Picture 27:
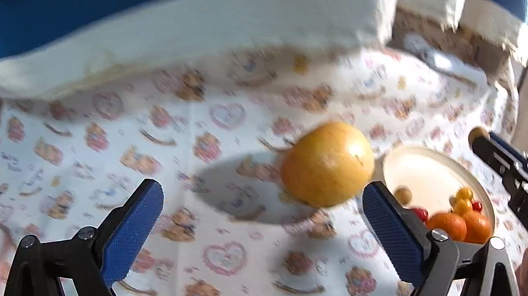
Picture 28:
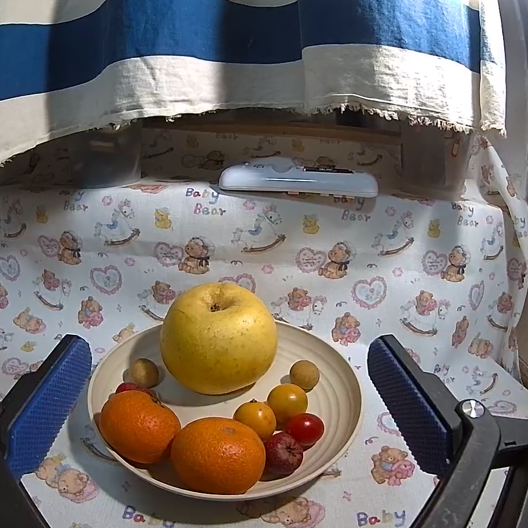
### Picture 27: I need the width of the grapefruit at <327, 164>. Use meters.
0.091 meters

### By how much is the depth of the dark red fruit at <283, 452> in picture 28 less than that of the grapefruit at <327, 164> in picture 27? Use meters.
0.032 meters

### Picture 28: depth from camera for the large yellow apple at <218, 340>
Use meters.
0.208 meters

